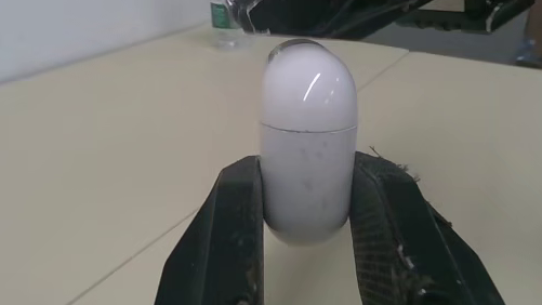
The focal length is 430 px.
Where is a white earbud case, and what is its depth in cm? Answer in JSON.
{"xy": [304, 143], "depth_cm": 8.1}
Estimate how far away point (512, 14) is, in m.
0.127
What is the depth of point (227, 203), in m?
0.072
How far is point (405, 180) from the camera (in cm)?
7.6
